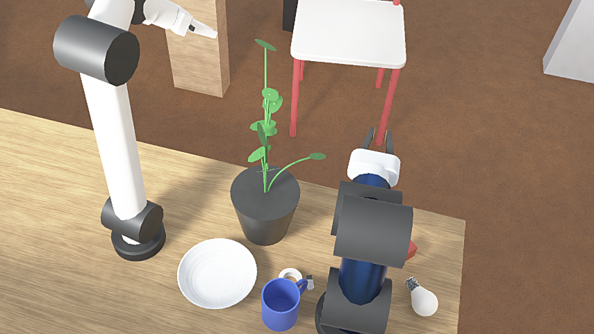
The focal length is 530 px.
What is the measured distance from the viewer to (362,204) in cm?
89.5

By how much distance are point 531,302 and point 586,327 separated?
188 mm

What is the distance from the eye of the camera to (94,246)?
117.2 centimetres

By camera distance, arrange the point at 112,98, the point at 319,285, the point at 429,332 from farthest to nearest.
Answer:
the point at 319,285
the point at 429,332
the point at 112,98

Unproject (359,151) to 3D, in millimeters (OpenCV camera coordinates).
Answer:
(132, -32, 1125)

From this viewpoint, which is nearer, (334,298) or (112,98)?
(112,98)

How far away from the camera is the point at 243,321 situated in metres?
1.081

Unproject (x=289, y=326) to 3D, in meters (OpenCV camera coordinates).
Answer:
(-0.015, 0.318, 1.065)

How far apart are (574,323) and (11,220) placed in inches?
70.16

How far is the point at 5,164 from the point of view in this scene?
4.290ft

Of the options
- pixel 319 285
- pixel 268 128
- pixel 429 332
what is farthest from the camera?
pixel 319 285

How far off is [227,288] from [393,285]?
0.354 m

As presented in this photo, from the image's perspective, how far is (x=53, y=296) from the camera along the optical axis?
1093mm

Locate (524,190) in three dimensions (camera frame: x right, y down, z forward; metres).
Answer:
(0.943, 0.098, 2.226)

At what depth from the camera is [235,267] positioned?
1.152 metres

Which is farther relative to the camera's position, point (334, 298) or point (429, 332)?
point (429, 332)

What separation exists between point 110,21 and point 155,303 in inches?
22.42

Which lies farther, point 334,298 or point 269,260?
point 269,260

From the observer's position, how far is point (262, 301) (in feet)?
3.346

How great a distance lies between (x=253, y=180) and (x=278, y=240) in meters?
0.154

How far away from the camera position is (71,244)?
1.173 metres

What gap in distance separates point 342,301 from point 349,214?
0.189 meters

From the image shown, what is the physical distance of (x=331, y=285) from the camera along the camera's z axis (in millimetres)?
981
